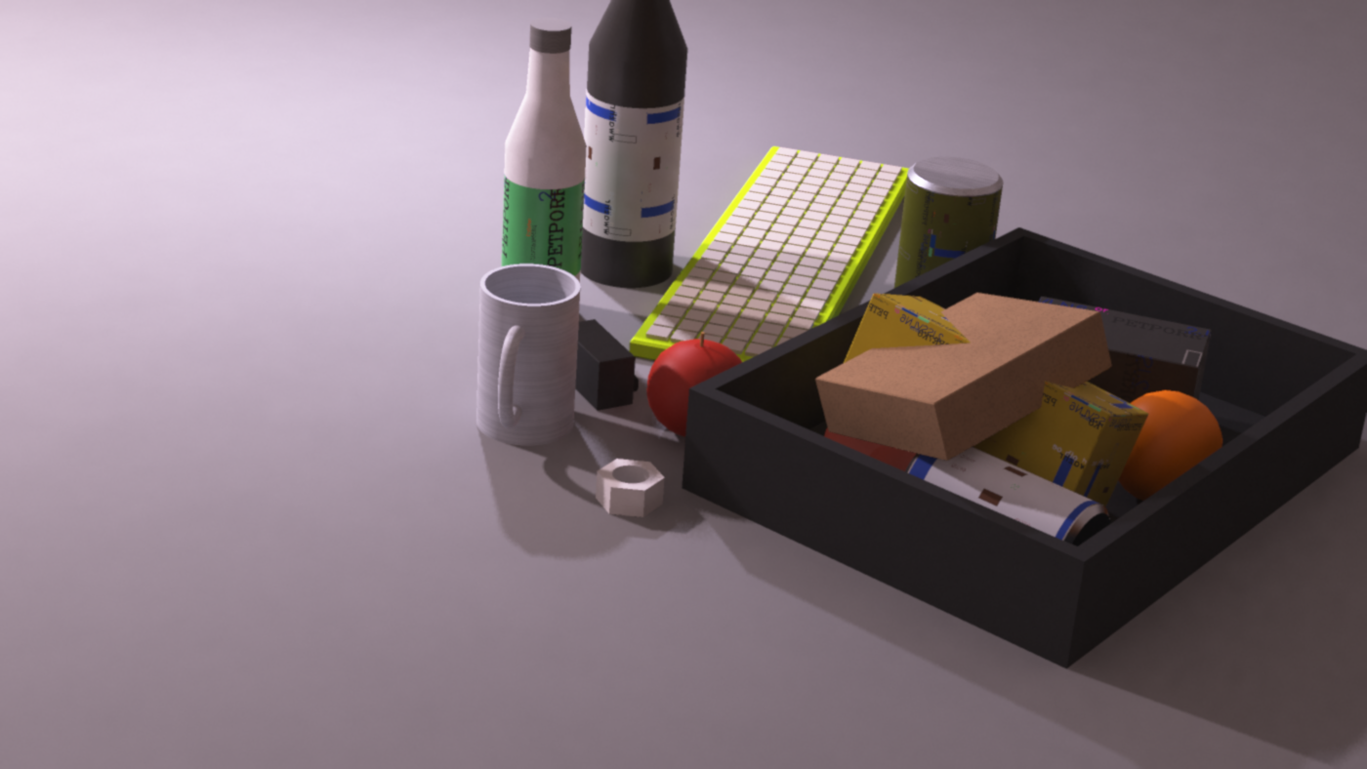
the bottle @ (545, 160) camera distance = 6 feet
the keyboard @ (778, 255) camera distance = 6 feet
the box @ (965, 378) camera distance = 5 feet
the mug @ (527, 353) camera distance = 5 feet
